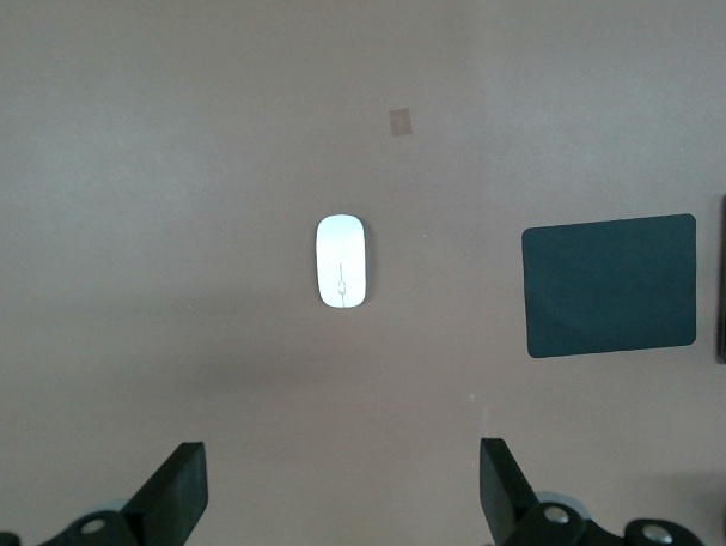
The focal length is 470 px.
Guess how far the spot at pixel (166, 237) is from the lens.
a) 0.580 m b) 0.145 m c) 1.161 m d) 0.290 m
a
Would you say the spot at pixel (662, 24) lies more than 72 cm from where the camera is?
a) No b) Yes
a
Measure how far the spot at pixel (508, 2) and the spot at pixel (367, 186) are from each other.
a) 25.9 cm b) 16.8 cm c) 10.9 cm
a
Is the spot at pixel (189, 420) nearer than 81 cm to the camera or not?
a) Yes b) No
a
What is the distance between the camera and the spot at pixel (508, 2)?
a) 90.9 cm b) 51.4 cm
b
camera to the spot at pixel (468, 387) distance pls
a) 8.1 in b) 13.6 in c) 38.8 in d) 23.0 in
d
